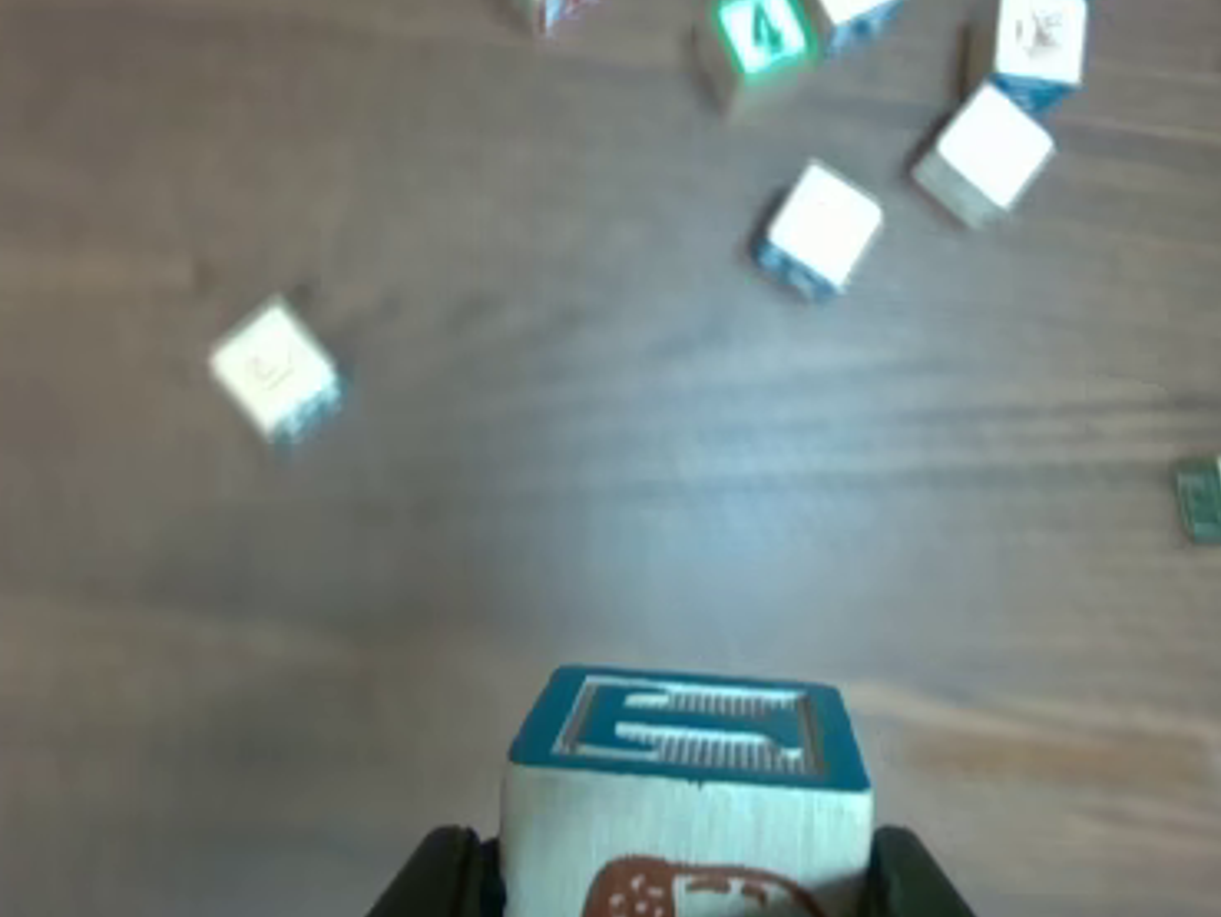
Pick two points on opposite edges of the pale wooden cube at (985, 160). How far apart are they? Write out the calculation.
Real size: about 3.3 cm
Opposite edges: (948, 129), (1022, 190)
Size in the image = sqrt((1022 - 948)^2 + (190 - 129)^2) = 96 px
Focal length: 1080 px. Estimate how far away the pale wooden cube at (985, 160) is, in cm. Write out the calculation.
Depth = focal length * real size / size in the image = 1080 * 3.3 / 96 = 37.1 cm
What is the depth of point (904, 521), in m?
0.395
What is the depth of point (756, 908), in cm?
8.4
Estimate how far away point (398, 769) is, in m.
0.379
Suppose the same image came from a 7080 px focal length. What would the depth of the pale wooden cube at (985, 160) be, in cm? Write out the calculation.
Depth = focal length * real size / size in the image = 7080 * 3.3 / 96 = 243.4 cm
